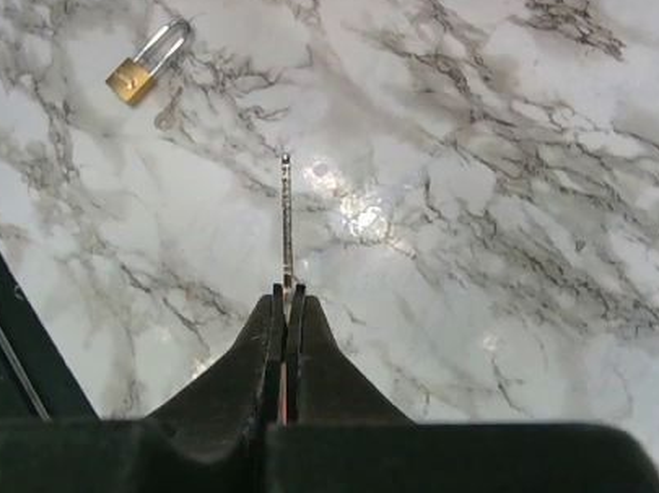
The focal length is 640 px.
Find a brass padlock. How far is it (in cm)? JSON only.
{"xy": [130, 80], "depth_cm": 45.8}
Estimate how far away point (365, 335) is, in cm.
36.1
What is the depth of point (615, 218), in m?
0.344
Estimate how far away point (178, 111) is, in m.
0.450
